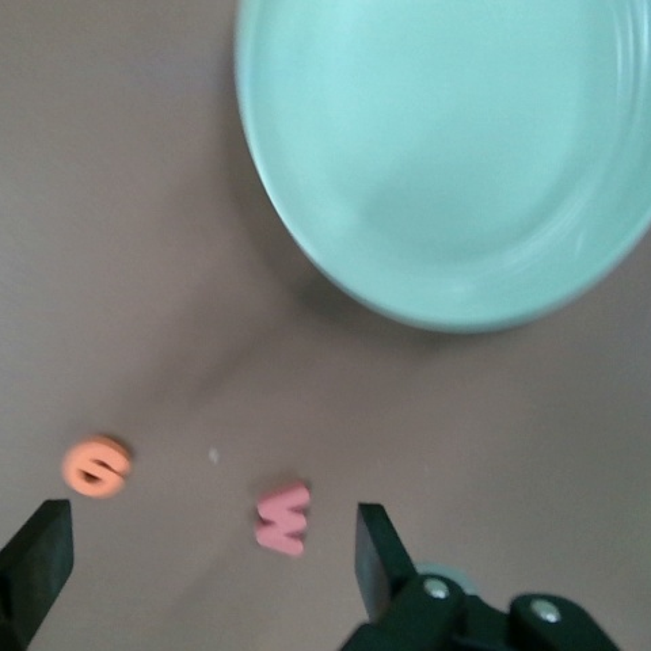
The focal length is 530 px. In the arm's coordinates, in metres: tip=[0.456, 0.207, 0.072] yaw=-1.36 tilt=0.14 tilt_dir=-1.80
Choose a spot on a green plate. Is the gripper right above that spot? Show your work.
Green plate: pixel (464, 156)
Where the gripper would land: (205, 425)
Error right in the picture ≈ 0.119 m
Error up in the picture ≈ 0.121 m
Picture right, in the arm's axes = (cos(yaw), sin(yaw)) = (cos(-1.36), sin(-1.36)) = (0.209, -0.978)
Picture up, in the arm's axes = (-sin(yaw), cos(yaw)) = (0.978, 0.209)
Move = error right × picture right + error up × picture up = 0.119 × (0.209, -0.978) + 0.121 × (0.978, 0.209) = (0.143, -0.091) m
Goal = tip + move = (0.456, 0.207) + (0.143, -0.091) = (0.599, 0.116) m
Length of the move = √(0.143² + (-0.091)²) = 0.169 m
Lined up (within 0.02 m)? 0.169 ≥ 0.02, so no
